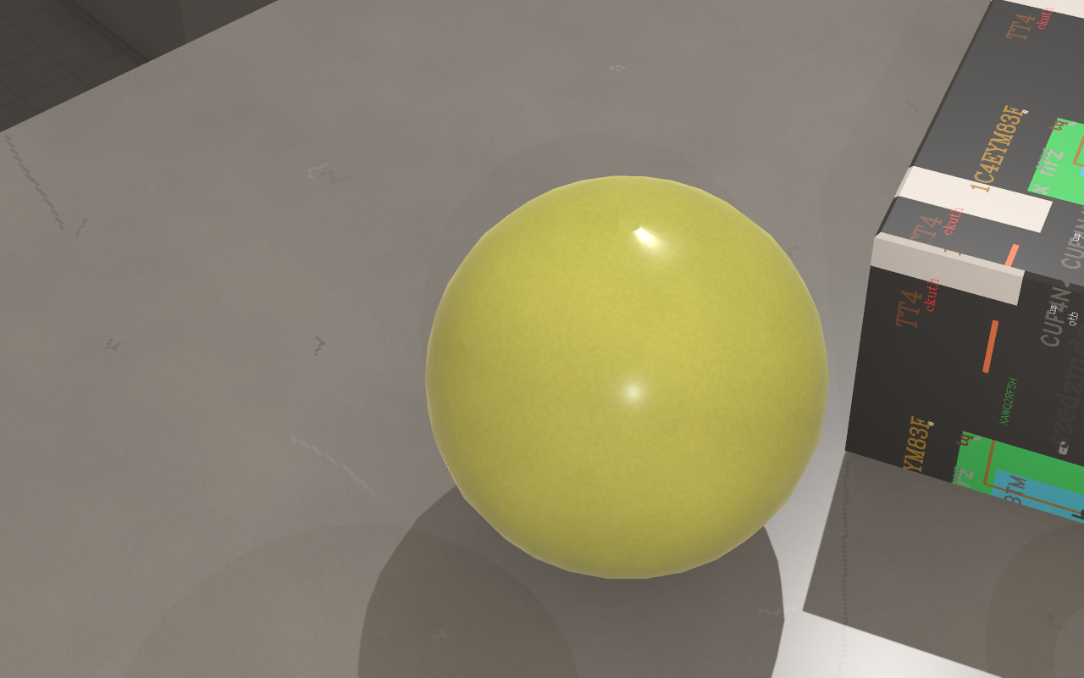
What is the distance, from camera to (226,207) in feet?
1.34

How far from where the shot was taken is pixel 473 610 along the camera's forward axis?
0.33 m

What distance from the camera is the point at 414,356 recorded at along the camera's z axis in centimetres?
37.6

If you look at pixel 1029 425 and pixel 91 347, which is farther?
pixel 91 347

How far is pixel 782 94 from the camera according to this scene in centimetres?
43.5

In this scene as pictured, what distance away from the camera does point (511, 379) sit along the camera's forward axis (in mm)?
297

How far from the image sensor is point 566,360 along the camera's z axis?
0.29 m

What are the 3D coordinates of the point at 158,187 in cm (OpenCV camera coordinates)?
(-8.1, -3.2, 41.4)

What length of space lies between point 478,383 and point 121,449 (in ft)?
0.30

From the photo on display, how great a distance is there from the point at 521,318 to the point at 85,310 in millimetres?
125

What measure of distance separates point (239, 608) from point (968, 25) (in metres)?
0.23

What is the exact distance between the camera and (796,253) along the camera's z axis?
39.6 centimetres

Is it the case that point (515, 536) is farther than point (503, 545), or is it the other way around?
point (503, 545)

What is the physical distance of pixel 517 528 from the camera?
1.014 feet

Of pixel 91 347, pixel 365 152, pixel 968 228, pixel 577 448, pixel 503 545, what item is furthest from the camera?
pixel 365 152

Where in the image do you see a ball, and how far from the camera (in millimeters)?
(627, 377), 291 millimeters

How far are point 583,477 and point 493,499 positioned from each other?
1.9 centimetres

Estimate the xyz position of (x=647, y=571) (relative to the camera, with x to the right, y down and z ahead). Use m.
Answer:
(0.017, 0.037, 0.312)
